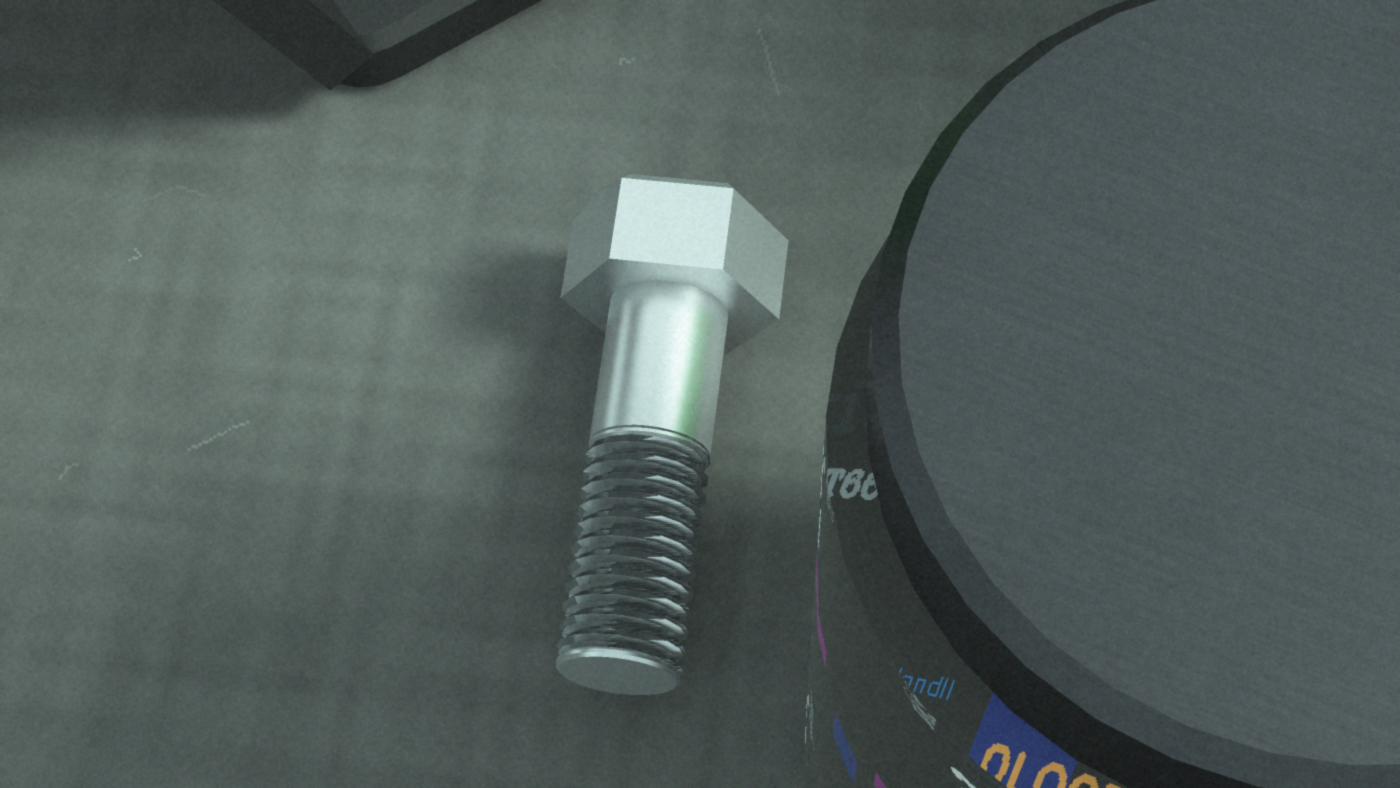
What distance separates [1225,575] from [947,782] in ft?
0.122

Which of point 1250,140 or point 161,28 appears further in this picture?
point 161,28

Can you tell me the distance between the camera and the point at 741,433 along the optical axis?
306 millimetres

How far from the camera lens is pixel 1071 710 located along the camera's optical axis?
16.7cm

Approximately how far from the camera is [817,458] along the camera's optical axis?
305 millimetres

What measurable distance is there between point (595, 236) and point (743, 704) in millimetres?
63

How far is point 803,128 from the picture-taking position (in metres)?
0.326

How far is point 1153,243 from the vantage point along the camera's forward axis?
0.179 metres

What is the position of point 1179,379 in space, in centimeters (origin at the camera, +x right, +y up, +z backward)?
(3.6, 0.1, -17.4)

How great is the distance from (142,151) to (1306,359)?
0.200 meters

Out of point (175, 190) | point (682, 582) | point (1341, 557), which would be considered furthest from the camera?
point (175, 190)

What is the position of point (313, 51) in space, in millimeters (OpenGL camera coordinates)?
(-52, 46, -312)

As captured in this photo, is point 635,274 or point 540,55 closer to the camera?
point 635,274

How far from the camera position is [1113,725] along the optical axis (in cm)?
16.5

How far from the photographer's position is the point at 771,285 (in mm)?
299

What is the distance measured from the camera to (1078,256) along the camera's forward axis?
0.585 ft

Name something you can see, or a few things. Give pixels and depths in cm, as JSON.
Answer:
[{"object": "bolt", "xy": [655, 409], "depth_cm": 28.6}]
